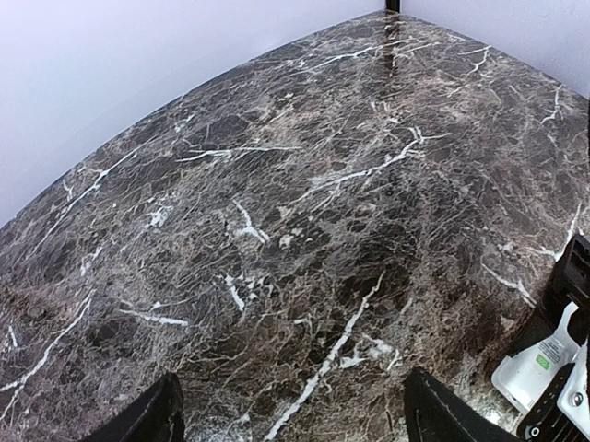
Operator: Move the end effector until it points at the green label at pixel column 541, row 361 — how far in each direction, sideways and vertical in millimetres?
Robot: Right: 199 mm / down: 86 mm.
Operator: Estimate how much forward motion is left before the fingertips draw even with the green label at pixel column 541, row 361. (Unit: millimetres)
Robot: Around 56 mm.
